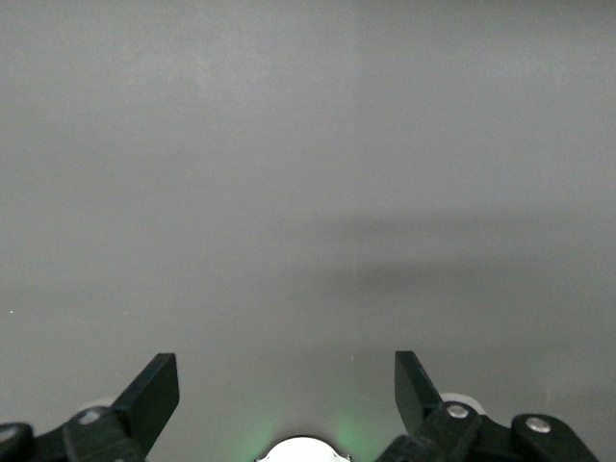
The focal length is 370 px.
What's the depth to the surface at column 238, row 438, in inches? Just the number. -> 26.7
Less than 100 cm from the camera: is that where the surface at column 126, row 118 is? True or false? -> true
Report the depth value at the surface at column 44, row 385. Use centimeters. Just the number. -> 64.5
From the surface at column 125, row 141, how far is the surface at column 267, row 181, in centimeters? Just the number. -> 21.2
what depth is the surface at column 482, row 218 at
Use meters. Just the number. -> 0.572
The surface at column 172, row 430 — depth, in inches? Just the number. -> 26.5
